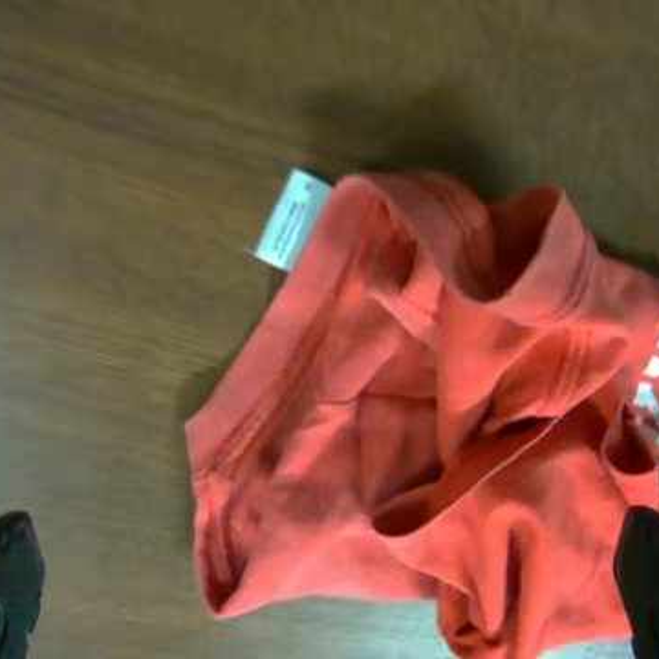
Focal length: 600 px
what's the side-to-side gap from the fingers to the crumpled collar located at [480, 421]
[centimetres] Answer: right 5.2cm
How far back from the lens is the crumpled collar located at [480, 421]? [centimetres] Answer: 20.8cm
